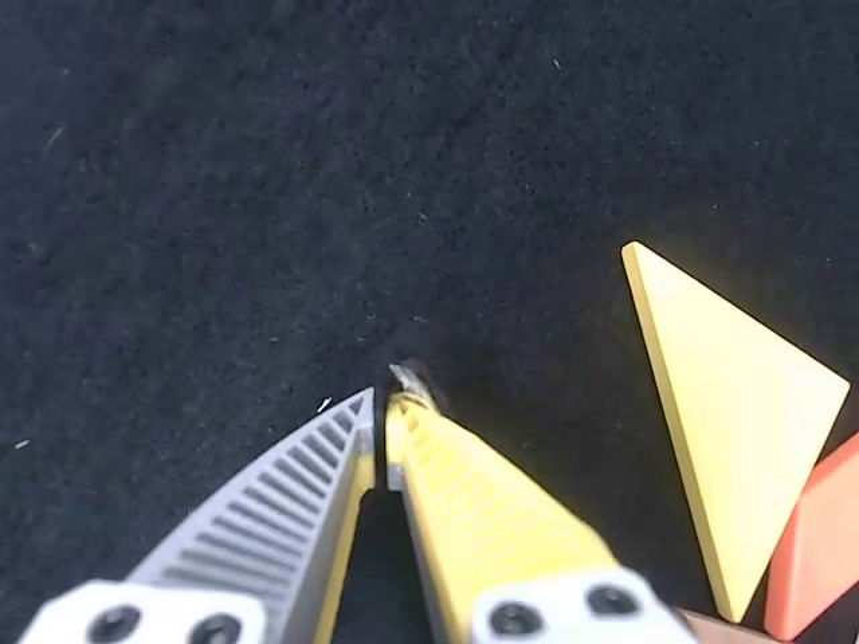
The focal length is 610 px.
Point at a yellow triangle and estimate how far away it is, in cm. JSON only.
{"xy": [725, 417], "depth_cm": 15.2}
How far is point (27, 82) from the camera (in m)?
0.148
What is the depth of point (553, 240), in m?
0.159
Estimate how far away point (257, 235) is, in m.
0.149
